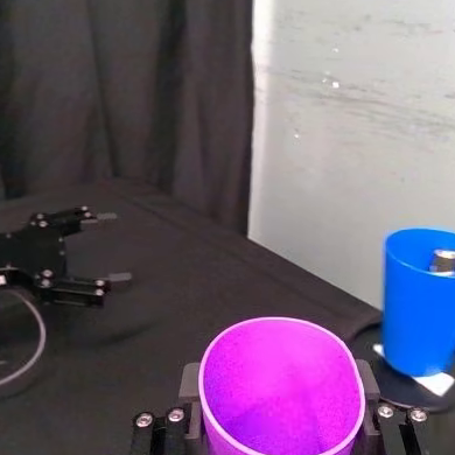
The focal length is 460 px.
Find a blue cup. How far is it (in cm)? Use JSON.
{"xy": [427, 306], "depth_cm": 26.3}
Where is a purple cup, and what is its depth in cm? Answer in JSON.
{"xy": [280, 384], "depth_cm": 16.7}
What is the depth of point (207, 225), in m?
0.718
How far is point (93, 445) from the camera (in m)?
0.358
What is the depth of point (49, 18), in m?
0.731
